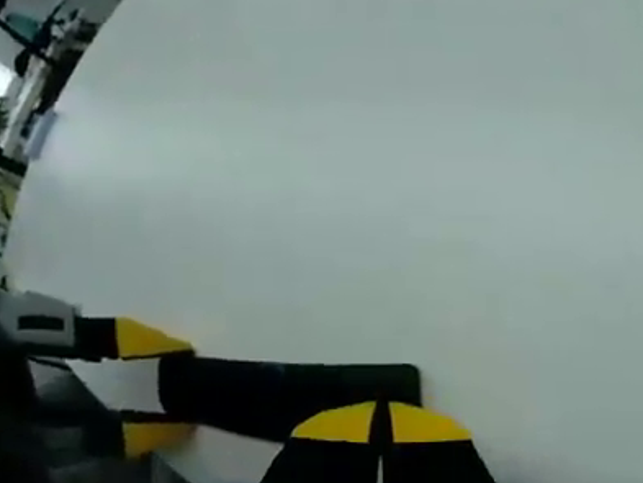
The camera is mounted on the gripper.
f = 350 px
Operator: Estimate depth: point (184, 54). (Unit: metres) Leave out the unit.
Robot: 0.300
Operator: Taking depth into account, what's the distance between point (164, 220) and point (128, 210) (metres)? Leave out the unit.
Robot: 0.060
Operator: For this image, determine the depth of point (334, 185). (Unit: metres) Leave out the unit.
Robot: 0.174
Operator: depth from camera for point (401, 398)
(Unit: metres) Leave out the unit.
Robot: 0.123
Operator: I want to know how far point (128, 210) is from the camera. (Unit: metres) Leave out the unit.
Robot: 0.262
Operator: Checking: how far is point (409, 92) from my camera right now (metres)? Leave out the unit.
Robot: 0.169
